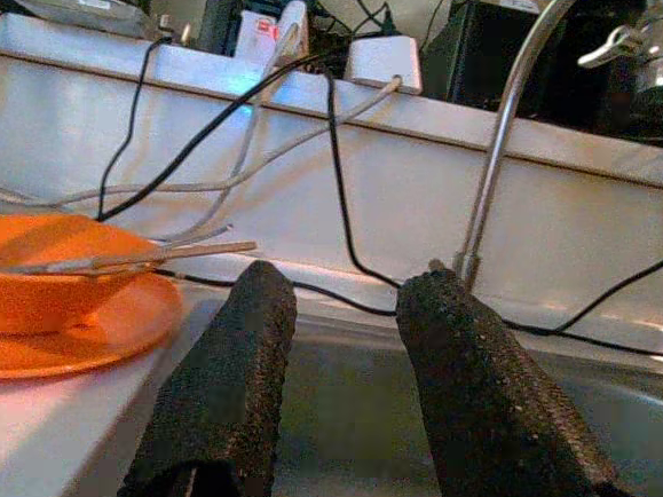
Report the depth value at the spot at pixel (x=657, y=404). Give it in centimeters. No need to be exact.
45
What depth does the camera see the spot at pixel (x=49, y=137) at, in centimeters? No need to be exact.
47
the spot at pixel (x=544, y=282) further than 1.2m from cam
no
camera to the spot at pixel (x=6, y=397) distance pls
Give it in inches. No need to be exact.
9
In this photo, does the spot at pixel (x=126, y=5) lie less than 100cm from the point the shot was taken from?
yes
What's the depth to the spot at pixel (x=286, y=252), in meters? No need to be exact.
0.51
